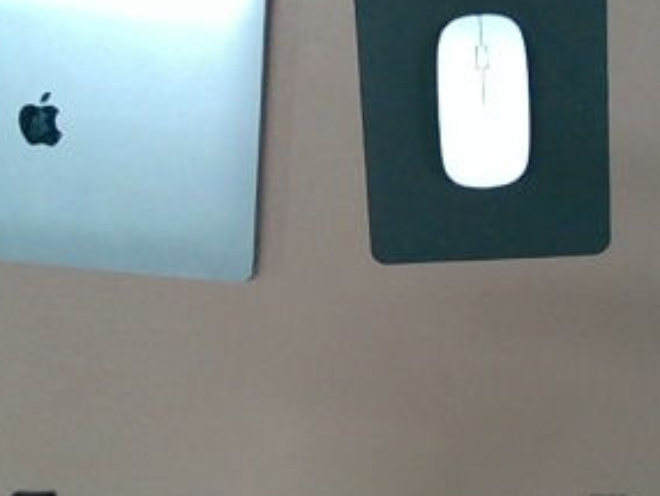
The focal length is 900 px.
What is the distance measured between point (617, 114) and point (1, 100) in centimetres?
41.9

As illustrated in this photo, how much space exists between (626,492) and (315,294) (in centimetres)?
27.0

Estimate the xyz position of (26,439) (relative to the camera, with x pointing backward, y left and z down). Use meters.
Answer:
(-0.689, 0.226, 0.143)

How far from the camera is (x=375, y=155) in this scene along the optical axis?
1.998 feet

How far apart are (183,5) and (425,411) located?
1.081 ft

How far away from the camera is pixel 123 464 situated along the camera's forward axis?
68.6 cm

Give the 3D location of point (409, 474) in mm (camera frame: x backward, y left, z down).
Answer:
(-663, -59, 165)

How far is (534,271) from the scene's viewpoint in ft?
2.023

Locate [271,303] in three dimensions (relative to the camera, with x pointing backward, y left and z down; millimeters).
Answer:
(-643, 41, 39)

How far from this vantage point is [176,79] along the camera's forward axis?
0.602 meters

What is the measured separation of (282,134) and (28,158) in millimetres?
178

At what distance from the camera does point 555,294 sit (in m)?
0.619

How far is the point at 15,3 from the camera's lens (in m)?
0.604

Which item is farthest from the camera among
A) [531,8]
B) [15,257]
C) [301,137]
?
[15,257]

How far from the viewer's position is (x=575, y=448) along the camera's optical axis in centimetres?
64.5

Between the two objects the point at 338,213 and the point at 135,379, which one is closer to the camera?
the point at 338,213

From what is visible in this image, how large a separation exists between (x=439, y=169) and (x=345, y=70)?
0.304 feet

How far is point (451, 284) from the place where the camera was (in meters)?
0.625

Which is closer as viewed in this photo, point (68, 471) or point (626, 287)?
point (626, 287)

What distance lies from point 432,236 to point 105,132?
23.6 centimetres

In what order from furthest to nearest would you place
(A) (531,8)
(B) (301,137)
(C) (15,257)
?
(C) (15,257) → (B) (301,137) → (A) (531,8)

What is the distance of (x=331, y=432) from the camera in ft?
2.171

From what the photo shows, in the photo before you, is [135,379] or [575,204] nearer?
[575,204]
